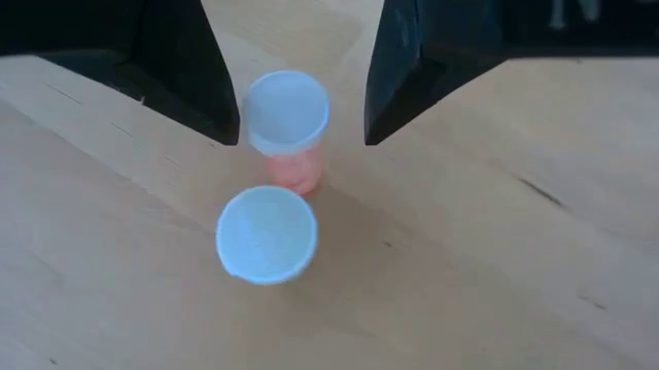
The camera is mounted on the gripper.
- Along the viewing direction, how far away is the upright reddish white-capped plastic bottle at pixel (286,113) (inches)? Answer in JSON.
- {"answer_in": 3.7}
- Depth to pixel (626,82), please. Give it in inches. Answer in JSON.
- {"answer_in": 7.2}
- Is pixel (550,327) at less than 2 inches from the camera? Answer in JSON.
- {"answer": false}
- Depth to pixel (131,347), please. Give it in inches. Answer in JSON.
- {"answer_in": 4.8}
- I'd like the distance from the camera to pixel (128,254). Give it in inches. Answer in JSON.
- {"answer_in": 5.2}
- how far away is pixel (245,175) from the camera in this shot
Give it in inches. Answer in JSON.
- {"answer_in": 5.9}
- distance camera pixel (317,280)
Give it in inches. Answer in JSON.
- {"answer_in": 5.4}
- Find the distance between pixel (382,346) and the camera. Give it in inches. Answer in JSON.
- {"answer_in": 5.2}
